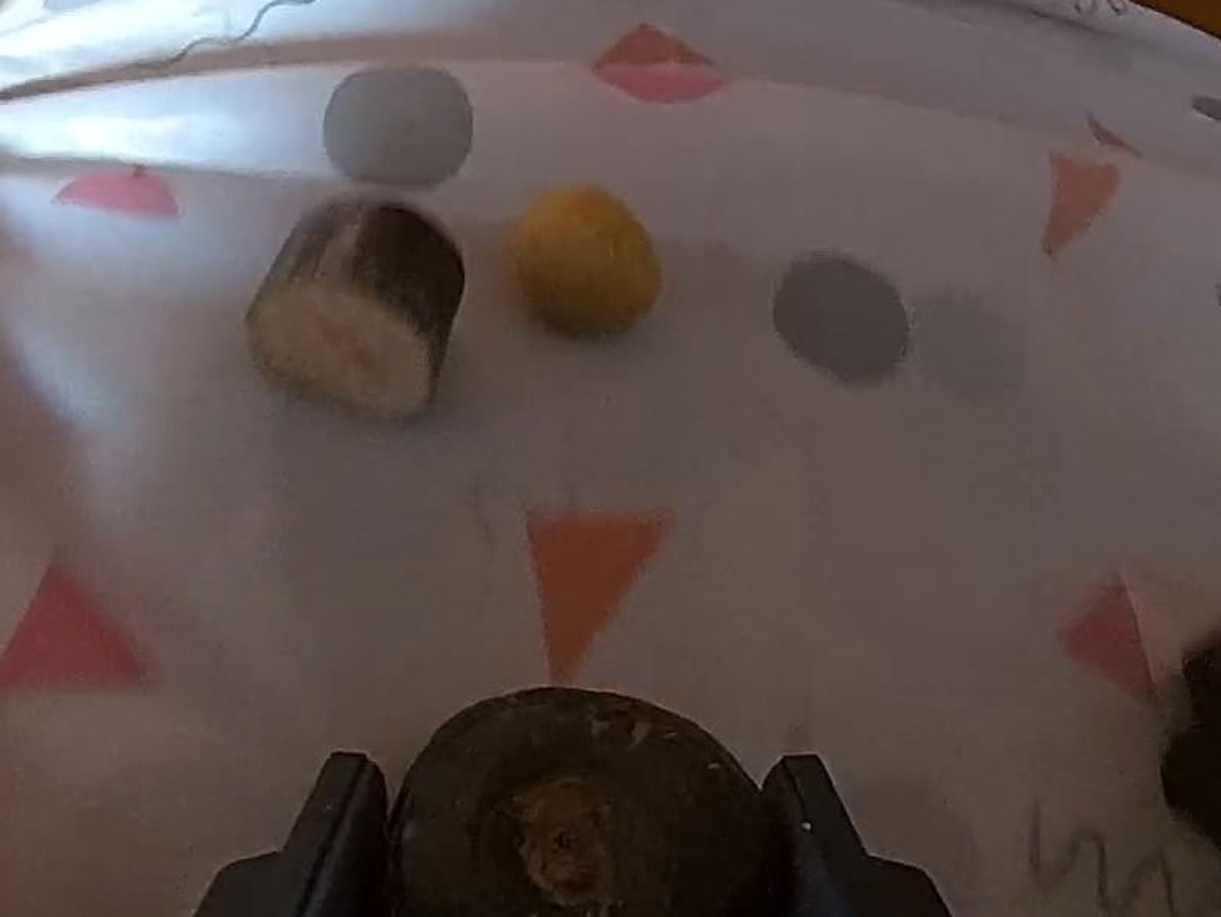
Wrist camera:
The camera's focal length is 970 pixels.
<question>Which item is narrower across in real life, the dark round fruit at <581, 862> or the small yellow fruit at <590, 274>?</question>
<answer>The small yellow fruit</answer>
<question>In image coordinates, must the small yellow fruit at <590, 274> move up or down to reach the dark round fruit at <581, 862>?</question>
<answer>Down</answer>
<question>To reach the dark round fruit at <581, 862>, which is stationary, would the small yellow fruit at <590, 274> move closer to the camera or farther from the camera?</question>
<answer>Closer</answer>
